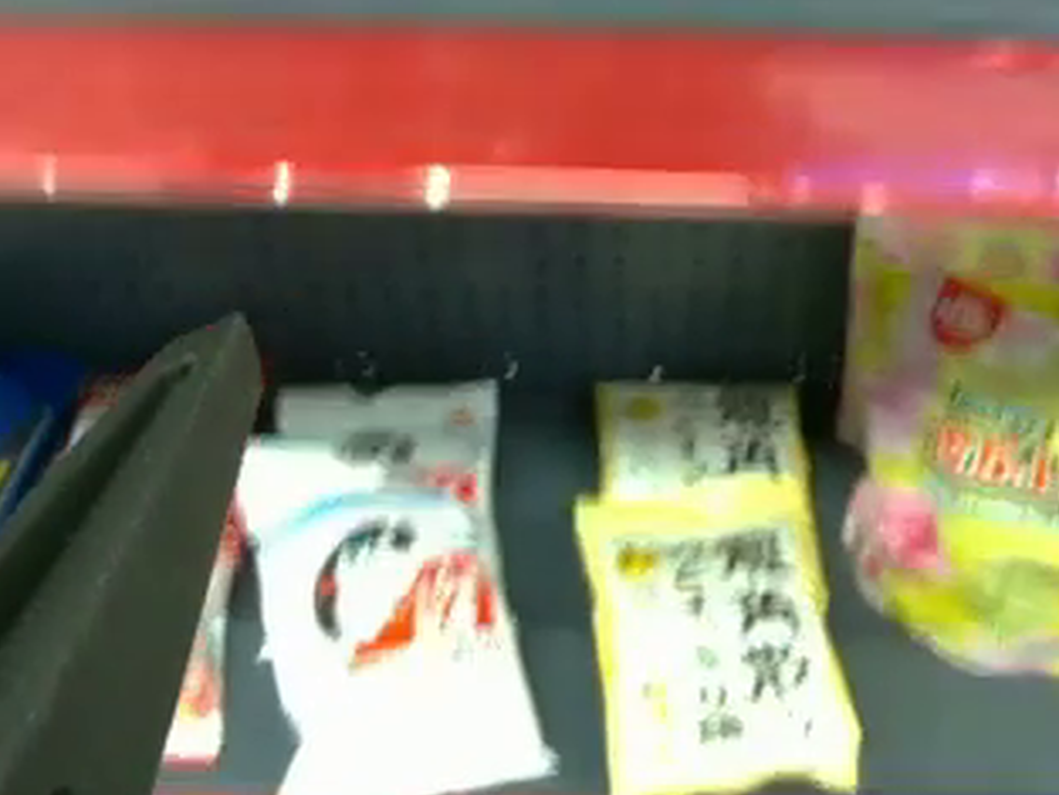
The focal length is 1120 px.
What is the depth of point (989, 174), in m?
0.241
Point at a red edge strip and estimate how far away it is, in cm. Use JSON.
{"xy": [543, 106], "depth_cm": 23.8}
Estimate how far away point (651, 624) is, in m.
0.522
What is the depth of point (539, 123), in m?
0.239
